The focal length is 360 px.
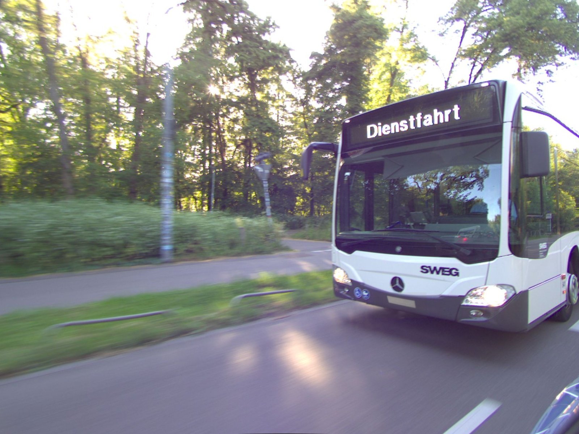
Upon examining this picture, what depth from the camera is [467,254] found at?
3.99 meters

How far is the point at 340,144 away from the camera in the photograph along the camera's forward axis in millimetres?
5597

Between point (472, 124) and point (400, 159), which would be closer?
point (472, 124)

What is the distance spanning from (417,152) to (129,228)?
23.9ft

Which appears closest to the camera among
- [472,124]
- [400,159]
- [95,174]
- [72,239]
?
[472,124]

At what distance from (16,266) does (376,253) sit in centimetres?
723

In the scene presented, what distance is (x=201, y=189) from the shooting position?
88.0 feet

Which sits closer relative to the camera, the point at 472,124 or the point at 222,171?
the point at 472,124

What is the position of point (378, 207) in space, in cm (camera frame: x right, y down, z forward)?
(154, -15, 623)

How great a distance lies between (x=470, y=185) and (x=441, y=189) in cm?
263

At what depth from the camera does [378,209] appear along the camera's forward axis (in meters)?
6.24

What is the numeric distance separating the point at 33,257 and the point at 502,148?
8617 mm

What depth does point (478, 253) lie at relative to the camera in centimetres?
396

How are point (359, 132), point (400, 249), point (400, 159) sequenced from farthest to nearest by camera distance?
point (359, 132) > point (400, 159) > point (400, 249)

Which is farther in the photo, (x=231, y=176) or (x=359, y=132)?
(x=231, y=176)

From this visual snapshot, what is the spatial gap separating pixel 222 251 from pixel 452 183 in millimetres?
6452

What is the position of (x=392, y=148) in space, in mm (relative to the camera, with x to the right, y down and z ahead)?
(1402, -901, 4905)

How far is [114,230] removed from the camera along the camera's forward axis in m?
8.69

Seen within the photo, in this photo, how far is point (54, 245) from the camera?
7779 millimetres

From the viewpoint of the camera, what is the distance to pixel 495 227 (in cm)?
389

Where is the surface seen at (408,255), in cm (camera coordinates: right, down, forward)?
(148, 46, 453)

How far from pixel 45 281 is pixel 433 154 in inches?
279

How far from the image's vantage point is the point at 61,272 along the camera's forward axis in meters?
7.45
